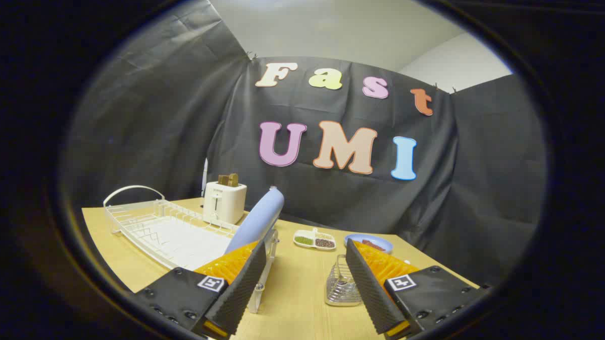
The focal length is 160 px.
Prompt: How far back from the lens is point (331, 87)? A rough figure will do. Say it as you would aloud.
Response: one hundred three centimetres

Prompt: Depth-wise, point (247, 65) or point (377, 279): which comes first?
Response: point (377, 279)

Prompt: In this picture, how far from the camera is point (334, 158)? A rough figure will do. Say it as you would aloud.
Response: ninety-nine centimetres

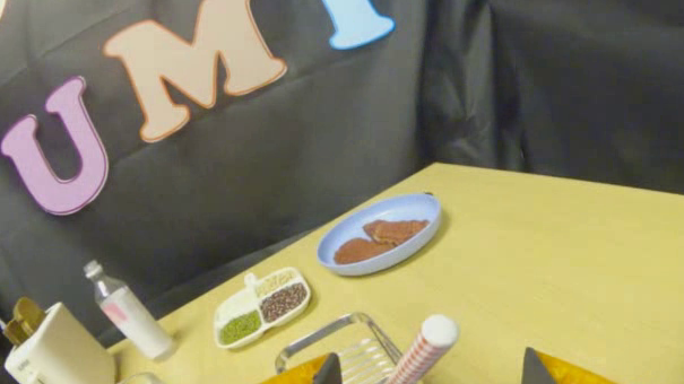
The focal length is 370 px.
Prompt: How far back from the lens is point (538, 280)? A rough figure will do. Say it as you would aloud.
Response: thirty-three centimetres

Prompt: Depth-wise, point (323, 238) or point (340, 159): which comes first?
Response: point (323, 238)

Prompt: In this picture, how far from the camera is point (150, 271)? A rough figure will do. Say it as you would aloud.
Response: eighty-three centimetres

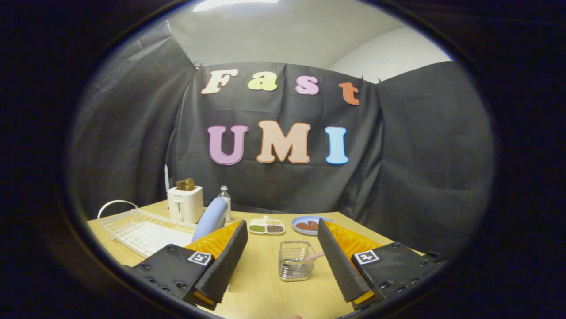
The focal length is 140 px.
Prompt: How far back from the lens is point (212, 193)? A rough figure will do. Say it as you would aloud.
Response: ninety-three centimetres

Prompt: Depth-wise, point (393, 215) or point (336, 78): which comes first?
Response: point (393, 215)

Prompt: In this picture, how far from the camera is point (195, 193)? A rough figure will do. Say it as you would aloud.
Response: fifty-four centimetres

